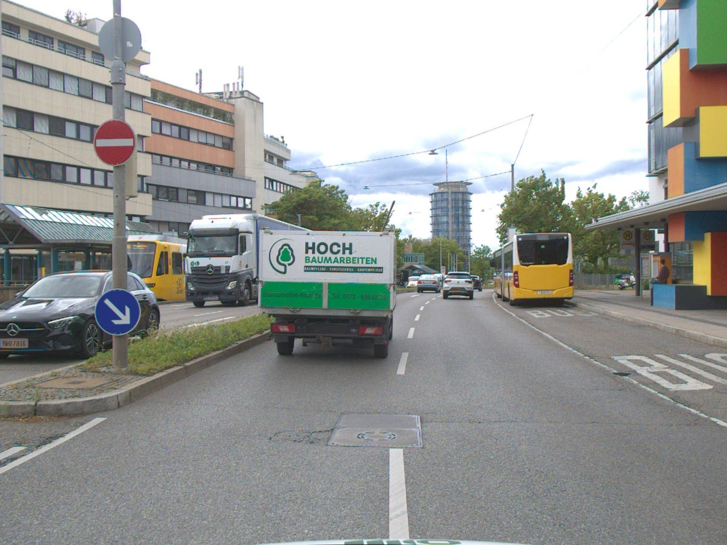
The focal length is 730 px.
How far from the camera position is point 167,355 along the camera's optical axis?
10.5 meters

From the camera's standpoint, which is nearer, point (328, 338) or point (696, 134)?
point (328, 338)

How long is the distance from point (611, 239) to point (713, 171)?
118 feet

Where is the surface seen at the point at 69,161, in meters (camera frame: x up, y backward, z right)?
(9.38, -64.91, -26.04)

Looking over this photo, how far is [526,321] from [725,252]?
24.1 ft

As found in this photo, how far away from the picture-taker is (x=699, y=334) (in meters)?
16.2

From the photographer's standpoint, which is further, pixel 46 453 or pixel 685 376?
pixel 685 376

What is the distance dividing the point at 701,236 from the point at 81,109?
56.8 meters

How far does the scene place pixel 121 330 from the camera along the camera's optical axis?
9766mm

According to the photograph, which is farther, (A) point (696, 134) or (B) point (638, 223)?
(B) point (638, 223)

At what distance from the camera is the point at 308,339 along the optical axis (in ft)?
38.3

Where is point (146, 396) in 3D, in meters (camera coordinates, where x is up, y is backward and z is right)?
(-1.43, -8.86, -2.62)

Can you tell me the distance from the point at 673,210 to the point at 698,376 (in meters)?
16.1

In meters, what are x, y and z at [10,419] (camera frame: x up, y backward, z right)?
(-1.39, -7.30, -3.51)

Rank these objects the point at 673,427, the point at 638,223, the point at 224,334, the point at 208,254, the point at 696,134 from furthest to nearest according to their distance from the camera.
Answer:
the point at 638,223
the point at 208,254
the point at 696,134
the point at 224,334
the point at 673,427

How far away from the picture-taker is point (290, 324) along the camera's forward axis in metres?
11.9

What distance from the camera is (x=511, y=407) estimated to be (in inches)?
337

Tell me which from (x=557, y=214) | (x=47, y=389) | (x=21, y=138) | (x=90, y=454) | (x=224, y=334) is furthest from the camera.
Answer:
(x=21, y=138)

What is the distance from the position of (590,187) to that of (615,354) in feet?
176

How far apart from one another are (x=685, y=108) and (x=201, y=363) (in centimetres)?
2038

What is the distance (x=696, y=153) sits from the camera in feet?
81.7

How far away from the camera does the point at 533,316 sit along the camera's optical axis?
2517 centimetres

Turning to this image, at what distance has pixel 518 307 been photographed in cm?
3146
